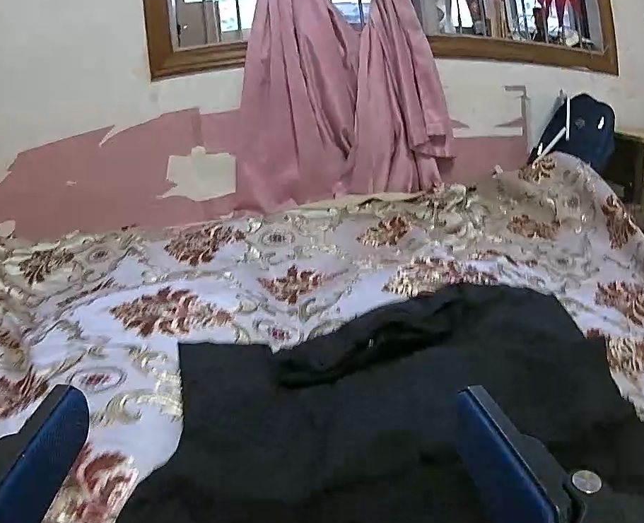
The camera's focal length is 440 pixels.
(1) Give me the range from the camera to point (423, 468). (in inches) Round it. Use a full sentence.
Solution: The depth of point (423, 468) is 13 inches.
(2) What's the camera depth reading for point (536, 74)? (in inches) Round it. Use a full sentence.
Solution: The distance from the camera to point (536, 74) is 53 inches.
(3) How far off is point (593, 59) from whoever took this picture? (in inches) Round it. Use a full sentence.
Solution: The camera's distance to point (593, 59) comes out to 53 inches.
